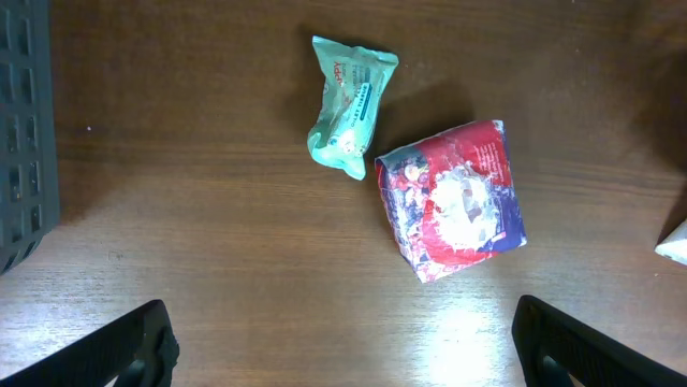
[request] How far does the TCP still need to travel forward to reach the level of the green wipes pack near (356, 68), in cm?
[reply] 26.0
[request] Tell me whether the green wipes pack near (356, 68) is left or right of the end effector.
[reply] right
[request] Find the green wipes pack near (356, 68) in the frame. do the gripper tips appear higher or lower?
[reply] lower
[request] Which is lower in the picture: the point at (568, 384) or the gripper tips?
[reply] the point at (568, 384)
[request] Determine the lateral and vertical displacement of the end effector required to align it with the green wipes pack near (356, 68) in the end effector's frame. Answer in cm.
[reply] right by 1.1, up by 3.6
